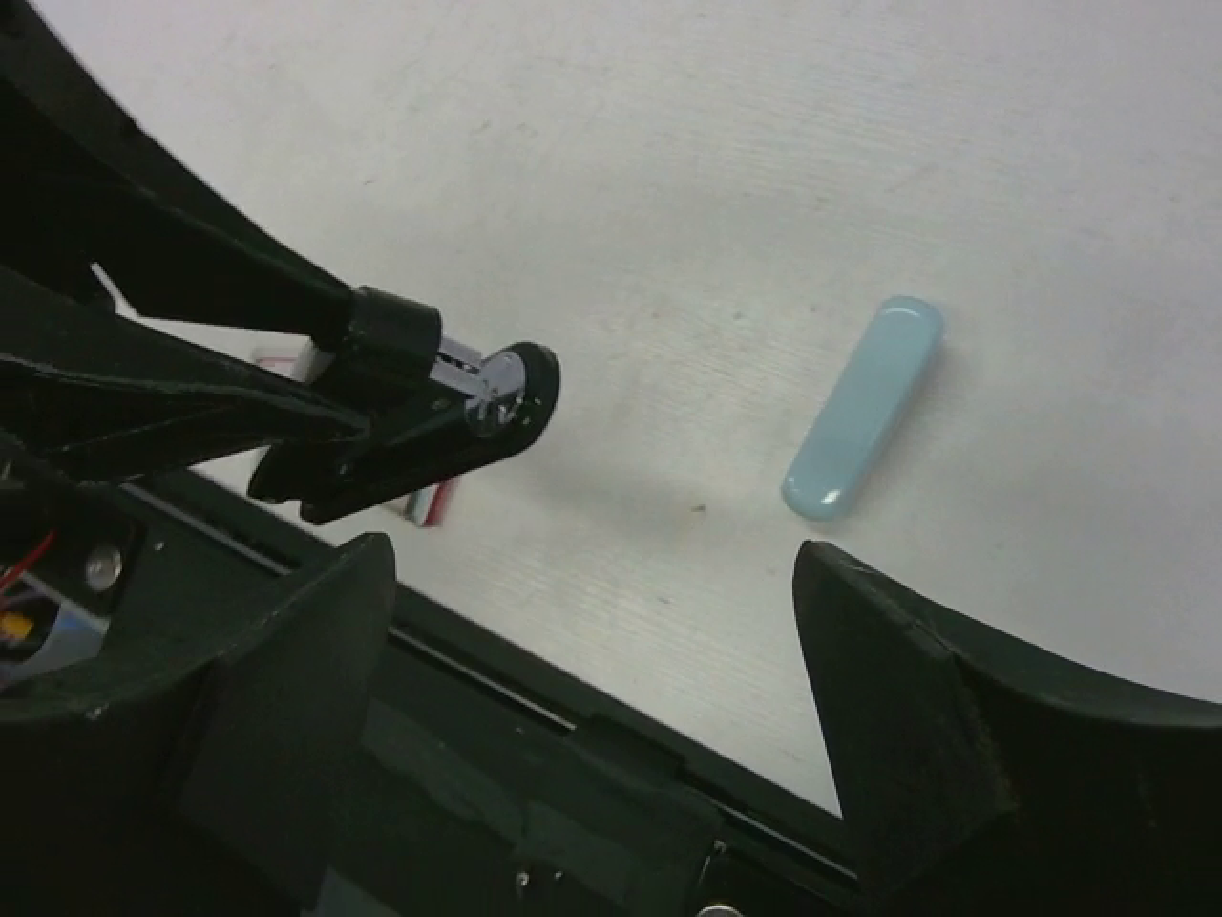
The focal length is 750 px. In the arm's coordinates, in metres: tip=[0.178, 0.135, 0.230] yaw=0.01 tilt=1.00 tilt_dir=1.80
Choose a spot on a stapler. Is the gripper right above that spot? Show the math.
Stapler: at (449, 405)
Where the gripper would land: (754, 539)
Error right in the image ≈ -0.063 m
Error up in the image ≈ 0.041 m
Image right, in the arm's axes = (cos(yaw), sin(yaw)) = (cos(0.01), sin(0.01)) = (1.000, 0.010)
Image up, in the arm's axes = (-sin(yaw), cos(yaw)) = (-0.010, 1.000)
Move = error right · image right + error up · image up = -0.063 · (1.000, 0.010) + 0.041 · (-0.010, 1.000) = (-0.063, 0.040) m
Target = tip + move = (0.178, 0.135) + (-0.063, 0.040) = (0.115, 0.175) m
Distance to move = √((-0.063)² + 0.040²) = 0.075 m
Lined up (within 0.02 m)? 0.075 ≥ 0.02, so no
